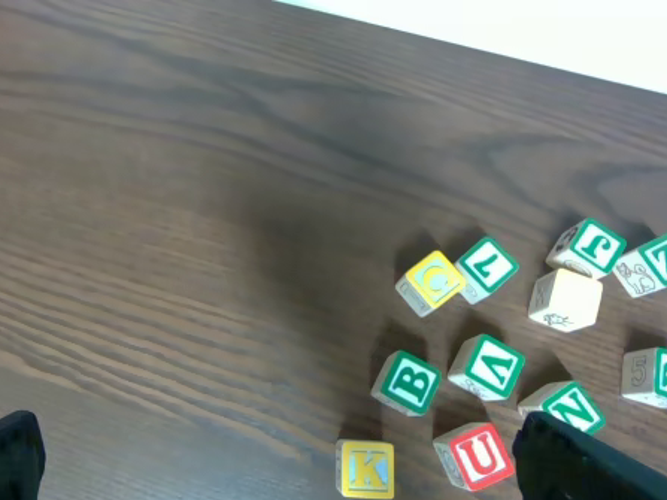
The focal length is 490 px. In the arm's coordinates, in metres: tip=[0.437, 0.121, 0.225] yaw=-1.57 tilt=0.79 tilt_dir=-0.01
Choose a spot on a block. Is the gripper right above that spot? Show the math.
Block: pixel (567, 293)
Where the gripper would land: (268, 438)
Offset right in the image ≈ 0.190 m
Offset up in the image ≈ 0.090 m
Image right, in the arm's axes = (cos(yaw), sin(yaw)) = (cos(-1.57), sin(-1.57)) = (0.001, -1.000)
Image up, in the arm's axes = (-sin(yaw), cos(yaw)) = (1.000, 0.001)
Move = offset right × image right + offset up × image up = 0.190 × (0.001, -1.000) + 0.090 × (1.000, 0.001) = (0.090, -0.190) m
Goal = tip + move = (0.437, 0.121) + (0.090, -0.190) = (0.527, -0.069) m
Length of the move = √(0.090² + (-0.190)²) = 0.210 m
Lined up (within 0.02 m)? 0.210 ≥ 0.02, so no
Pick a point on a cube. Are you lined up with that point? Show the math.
Cube: pixel (478, 464)
Where the gripper would land: (268, 438)
Offset right in the image ≈ 0.122 m
Offset up in the image ≈ -0.014 m
Image right, in the arm's axes = (cos(yaw), sin(yaw)) = (cos(-1.57), sin(-1.57)) = (0.001, -1.000)
Image up, in the arm's axes = (-sin(yaw), cos(yaw)) = (1.000, 0.001)
Move = offset right × image right + offset up × image up = 0.122 × (0.001, -1.000) + (-0.014) × (1.000, 0.001) = (-0.014, -0.122) m
Goal = tip + move = (0.437, 0.121) + (-0.014, -0.122) = (0.423, -0.001) m
Length of the move = √((-0.014)² + (-0.122)²) = 0.123 m
Lined up (within 0.02 m)? 0.123 ≥ 0.02, so no
